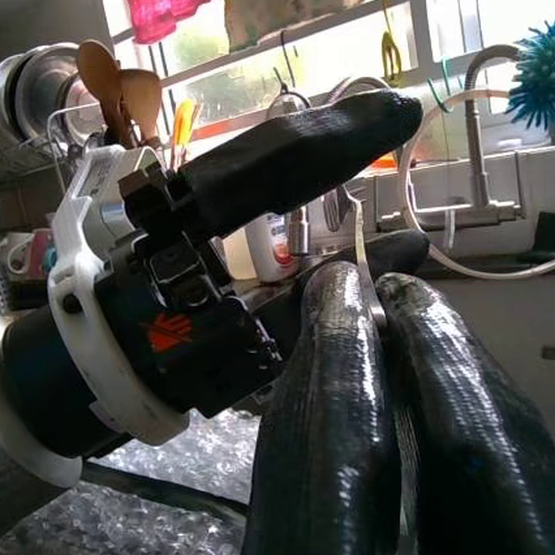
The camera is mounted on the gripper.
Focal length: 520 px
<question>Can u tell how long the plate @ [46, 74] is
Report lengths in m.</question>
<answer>approximately 0.157 metres</answer>
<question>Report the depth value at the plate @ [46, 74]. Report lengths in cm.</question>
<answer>approximately 83.3 centimetres</answer>
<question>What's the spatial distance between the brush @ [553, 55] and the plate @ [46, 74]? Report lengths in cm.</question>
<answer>approximately 76.2 centimetres</answer>
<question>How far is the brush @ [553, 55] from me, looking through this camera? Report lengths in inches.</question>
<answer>approximately 16.9 inches</answer>
